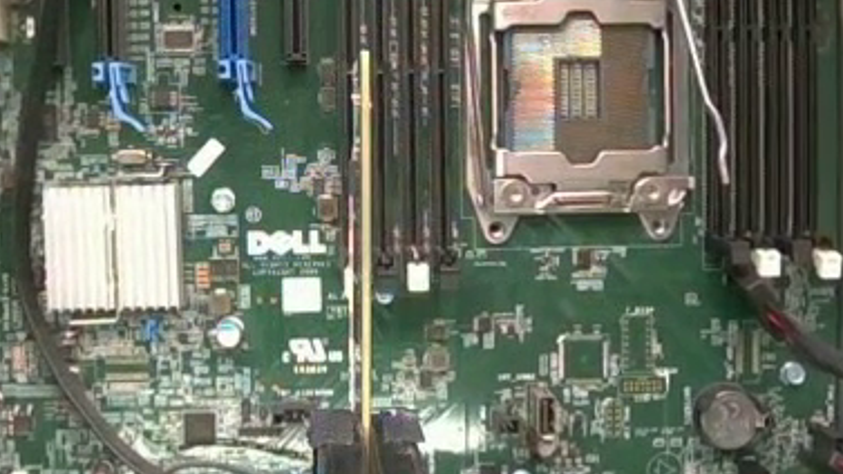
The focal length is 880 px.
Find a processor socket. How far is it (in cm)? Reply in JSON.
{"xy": [575, 81], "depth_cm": 29.9}
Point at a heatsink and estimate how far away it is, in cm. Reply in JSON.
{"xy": [112, 235], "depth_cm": 29.5}
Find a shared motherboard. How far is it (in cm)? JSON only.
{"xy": [446, 57], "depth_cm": 29.9}
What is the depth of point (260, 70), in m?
0.30
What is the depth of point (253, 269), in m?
0.30
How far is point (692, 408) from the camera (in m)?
0.31
